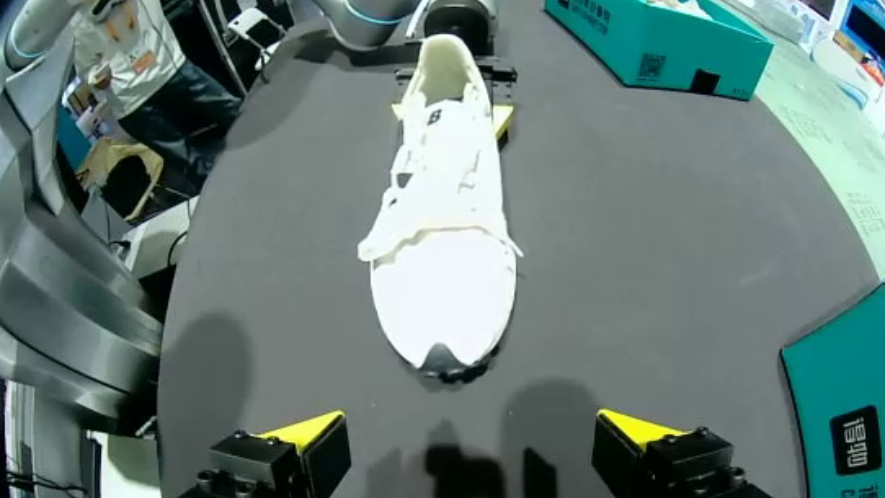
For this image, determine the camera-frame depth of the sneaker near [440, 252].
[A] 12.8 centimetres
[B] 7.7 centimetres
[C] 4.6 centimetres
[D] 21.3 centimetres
[D] 21.3 centimetres
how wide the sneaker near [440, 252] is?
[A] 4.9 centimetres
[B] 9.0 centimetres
[B] 9.0 centimetres
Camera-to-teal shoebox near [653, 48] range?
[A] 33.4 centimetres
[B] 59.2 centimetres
[A] 33.4 centimetres
